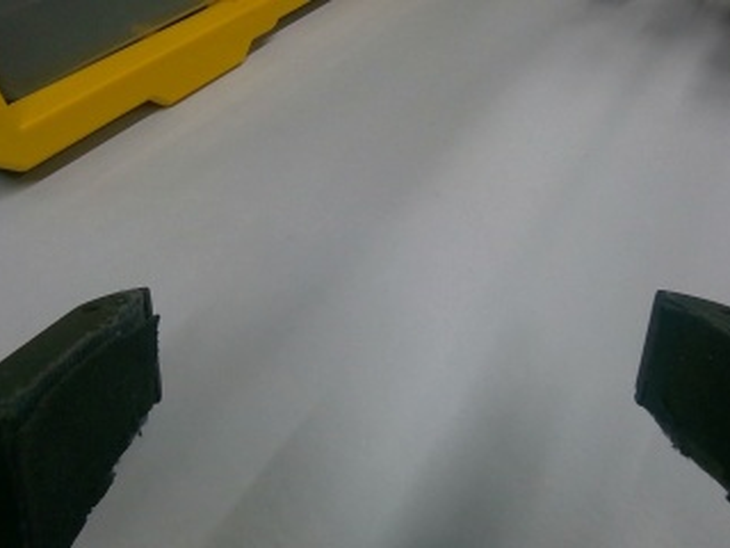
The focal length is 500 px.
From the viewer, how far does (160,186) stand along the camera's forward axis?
0.613ft

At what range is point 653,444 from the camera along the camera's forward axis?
5.26 inches

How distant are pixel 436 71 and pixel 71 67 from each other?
166 millimetres

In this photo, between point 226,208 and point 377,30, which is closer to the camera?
point 226,208

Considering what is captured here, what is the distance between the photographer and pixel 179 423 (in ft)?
0.42

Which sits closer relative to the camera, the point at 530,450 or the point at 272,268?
the point at 530,450

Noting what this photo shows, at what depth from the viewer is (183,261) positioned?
16.4 cm

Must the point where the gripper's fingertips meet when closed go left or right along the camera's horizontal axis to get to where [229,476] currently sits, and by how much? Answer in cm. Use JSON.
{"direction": "left", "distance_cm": 4.1}

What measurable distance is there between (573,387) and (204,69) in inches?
7.89

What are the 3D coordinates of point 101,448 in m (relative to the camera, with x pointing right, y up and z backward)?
(-0.038, -0.025, -0.070)

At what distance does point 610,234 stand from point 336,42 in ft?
0.58

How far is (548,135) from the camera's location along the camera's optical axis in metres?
0.22

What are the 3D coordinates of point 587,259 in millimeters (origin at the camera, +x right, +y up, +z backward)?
(78, 5, -176)

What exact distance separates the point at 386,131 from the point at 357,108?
2.2 centimetres

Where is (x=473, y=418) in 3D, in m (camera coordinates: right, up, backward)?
(0.029, -0.040, -0.135)

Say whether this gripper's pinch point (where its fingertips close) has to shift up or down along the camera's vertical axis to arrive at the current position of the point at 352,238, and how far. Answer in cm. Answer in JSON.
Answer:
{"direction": "up", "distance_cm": 1.9}

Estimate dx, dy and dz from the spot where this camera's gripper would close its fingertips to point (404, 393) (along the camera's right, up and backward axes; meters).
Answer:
(0.004, -0.027, -0.026)

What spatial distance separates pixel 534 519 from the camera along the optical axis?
12.0cm

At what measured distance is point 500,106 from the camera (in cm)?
23.6

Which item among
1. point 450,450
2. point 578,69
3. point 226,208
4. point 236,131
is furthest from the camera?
point 578,69

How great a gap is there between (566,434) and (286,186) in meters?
0.13

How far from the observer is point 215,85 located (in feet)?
0.76

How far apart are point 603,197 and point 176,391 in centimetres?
17.1

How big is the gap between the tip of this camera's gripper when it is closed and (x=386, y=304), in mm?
45

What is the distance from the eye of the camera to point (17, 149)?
16.8 centimetres

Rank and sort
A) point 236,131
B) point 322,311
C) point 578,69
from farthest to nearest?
point 578,69 > point 236,131 > point 322,311

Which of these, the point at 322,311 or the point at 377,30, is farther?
the point at 377,30
